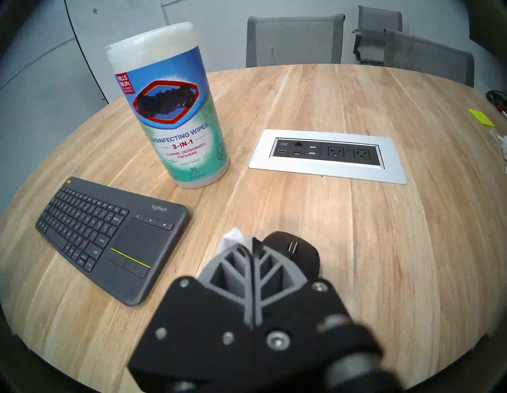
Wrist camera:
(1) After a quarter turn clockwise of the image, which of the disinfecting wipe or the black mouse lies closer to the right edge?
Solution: the disinfecting wipe
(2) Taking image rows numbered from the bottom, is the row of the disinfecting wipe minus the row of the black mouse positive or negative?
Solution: positive
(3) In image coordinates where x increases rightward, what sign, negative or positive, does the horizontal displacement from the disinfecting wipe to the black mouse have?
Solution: positive
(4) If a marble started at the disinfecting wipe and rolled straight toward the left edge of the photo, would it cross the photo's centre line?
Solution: no
